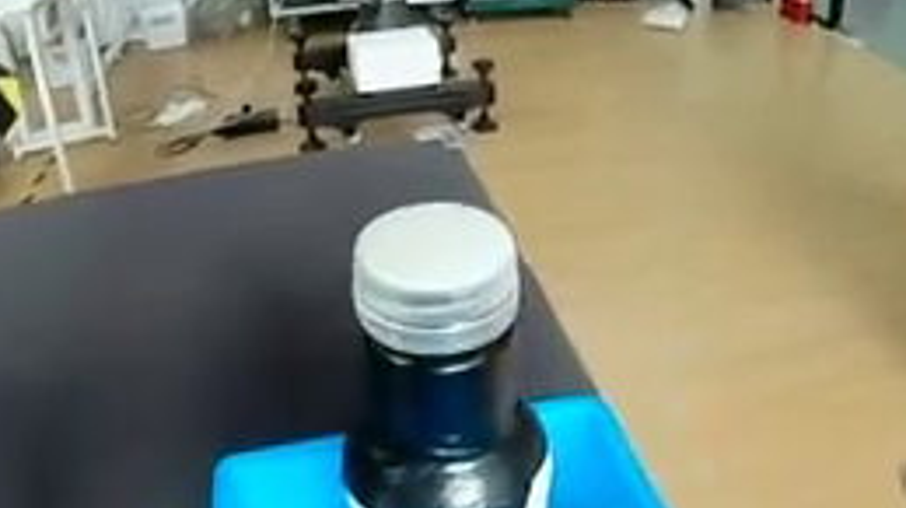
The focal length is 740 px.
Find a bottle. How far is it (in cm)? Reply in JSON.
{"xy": [442, 450], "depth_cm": 19.1}
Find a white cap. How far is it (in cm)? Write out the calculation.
Location: (435, 264)
Endpoints: (355, 280), (519, 280)
Size in pixels = 519 − 355 = 164 px
Real size ≈ 3.8 cm
Depth = focal length × real size ÷ size in pixels = 740 × 3.8 ÷ 164 = 17.1 cm
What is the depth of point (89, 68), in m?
2.743
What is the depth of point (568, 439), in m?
0.318
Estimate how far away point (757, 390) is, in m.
1.521
